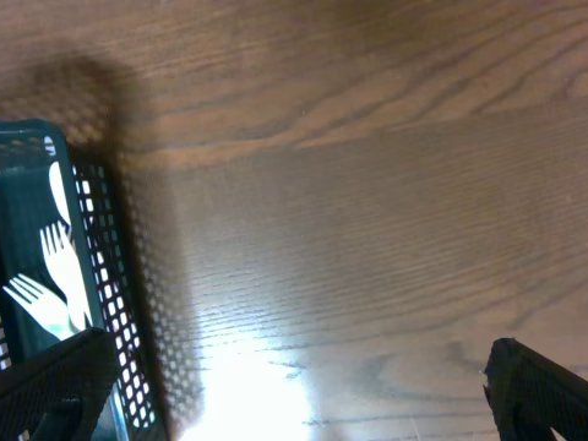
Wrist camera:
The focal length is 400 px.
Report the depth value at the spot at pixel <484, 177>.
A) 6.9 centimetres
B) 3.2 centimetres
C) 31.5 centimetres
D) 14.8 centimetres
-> C
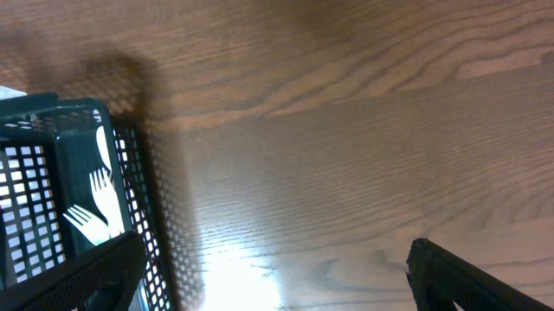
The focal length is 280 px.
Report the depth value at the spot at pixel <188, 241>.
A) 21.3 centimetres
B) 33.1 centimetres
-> B
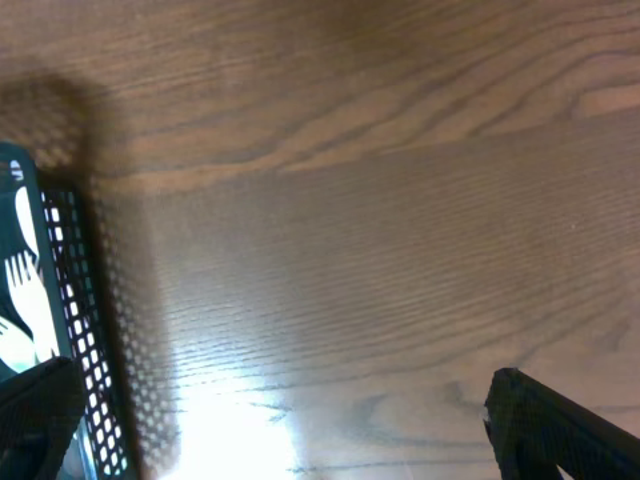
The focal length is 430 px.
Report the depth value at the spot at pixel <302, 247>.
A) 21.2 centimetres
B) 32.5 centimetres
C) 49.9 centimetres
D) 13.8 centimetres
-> B
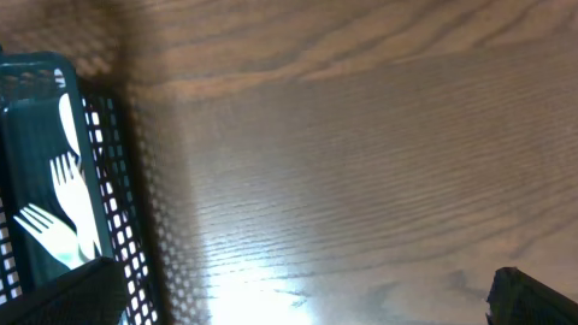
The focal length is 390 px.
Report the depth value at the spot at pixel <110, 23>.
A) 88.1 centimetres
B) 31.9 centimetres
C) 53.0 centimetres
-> B
